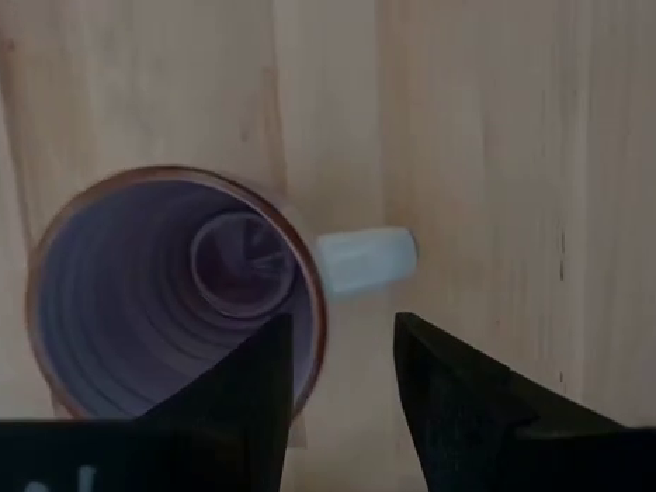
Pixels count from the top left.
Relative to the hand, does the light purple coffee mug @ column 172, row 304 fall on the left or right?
Left, I think.
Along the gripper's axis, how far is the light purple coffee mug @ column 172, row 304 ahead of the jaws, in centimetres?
That'd be 8.1 centimetres.
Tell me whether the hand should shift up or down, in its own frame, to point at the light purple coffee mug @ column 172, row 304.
The gripper should go down.
